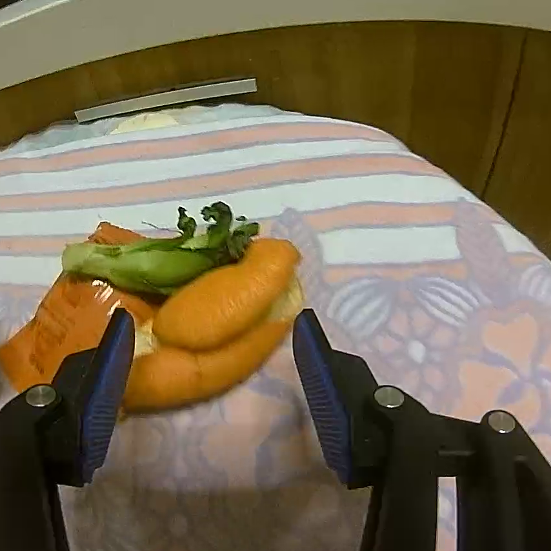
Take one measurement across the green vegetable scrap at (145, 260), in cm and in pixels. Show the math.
Real size ≈ 8.4 cm
Edges: (83, 279), (258, 226)
Size in pixels = √((258 − 83)² + (279 − 226)²) = 183 px
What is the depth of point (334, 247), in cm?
18.1
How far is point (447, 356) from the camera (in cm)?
14.0
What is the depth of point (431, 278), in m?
0.163
